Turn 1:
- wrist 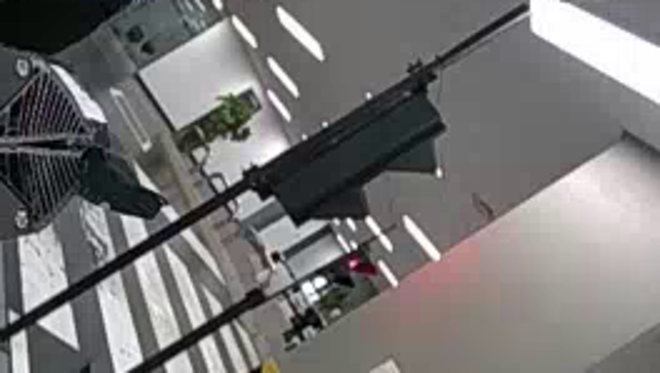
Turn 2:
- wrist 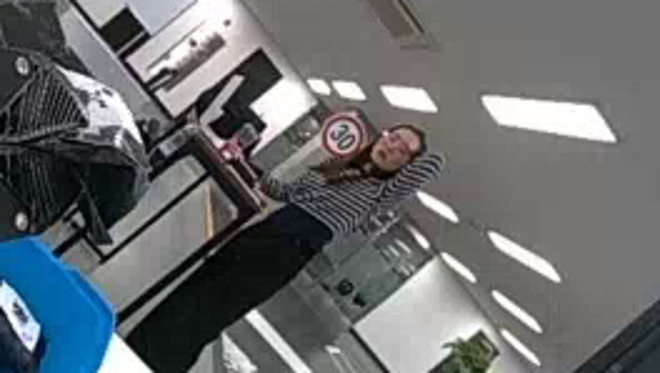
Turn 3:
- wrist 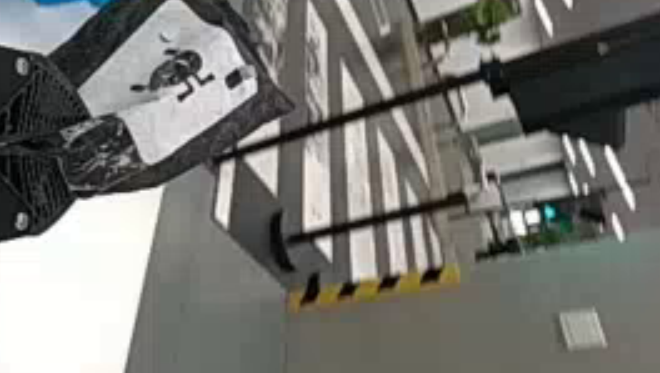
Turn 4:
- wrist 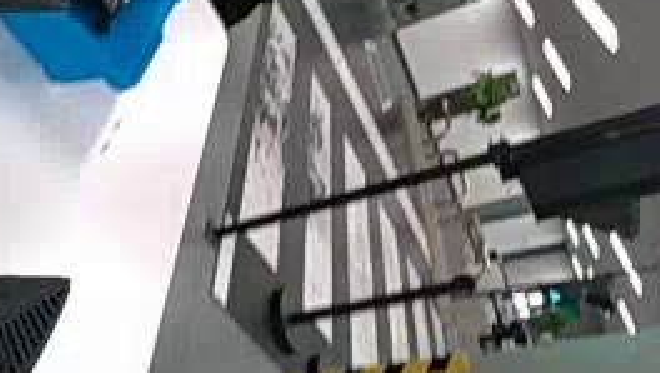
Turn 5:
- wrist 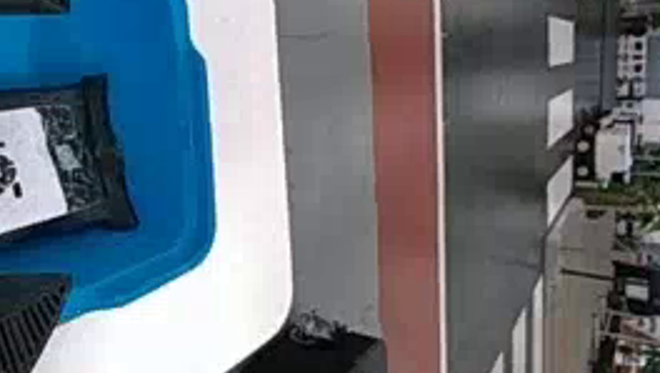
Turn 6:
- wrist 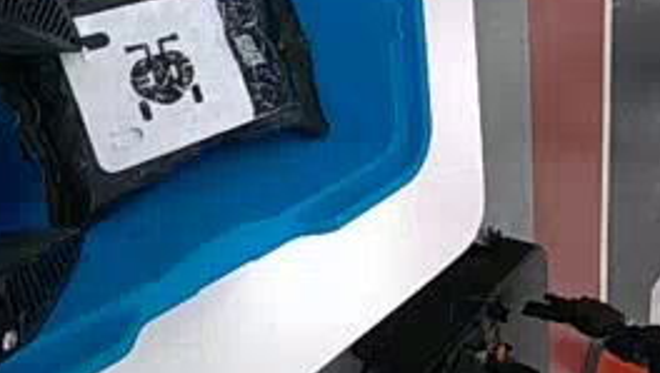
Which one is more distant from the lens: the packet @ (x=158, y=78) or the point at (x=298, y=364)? point at (x=298, y=364)
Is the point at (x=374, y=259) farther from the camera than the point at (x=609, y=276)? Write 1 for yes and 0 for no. 0
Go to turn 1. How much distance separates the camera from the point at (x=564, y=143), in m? 3.16
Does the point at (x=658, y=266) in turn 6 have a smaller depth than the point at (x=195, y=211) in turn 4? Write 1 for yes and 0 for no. 0
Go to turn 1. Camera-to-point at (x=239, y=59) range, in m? 7.10
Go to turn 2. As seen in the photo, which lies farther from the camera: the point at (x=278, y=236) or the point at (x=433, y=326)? point at (x=433, y=326)
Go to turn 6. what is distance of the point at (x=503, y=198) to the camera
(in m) 2.27
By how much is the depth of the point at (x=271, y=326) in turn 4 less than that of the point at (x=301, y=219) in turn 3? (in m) 0.51
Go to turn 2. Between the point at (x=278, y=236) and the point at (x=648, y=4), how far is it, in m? 1.92
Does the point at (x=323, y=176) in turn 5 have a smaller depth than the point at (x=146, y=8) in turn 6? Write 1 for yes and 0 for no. 0
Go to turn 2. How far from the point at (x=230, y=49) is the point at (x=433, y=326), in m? 3.66
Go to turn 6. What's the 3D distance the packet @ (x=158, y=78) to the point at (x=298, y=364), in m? 0.21
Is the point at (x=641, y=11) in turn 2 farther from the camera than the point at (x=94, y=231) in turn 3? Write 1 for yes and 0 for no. 1
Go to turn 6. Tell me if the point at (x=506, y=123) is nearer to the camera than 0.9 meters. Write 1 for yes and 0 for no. 0
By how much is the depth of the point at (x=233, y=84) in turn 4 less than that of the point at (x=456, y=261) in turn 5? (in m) 0.79
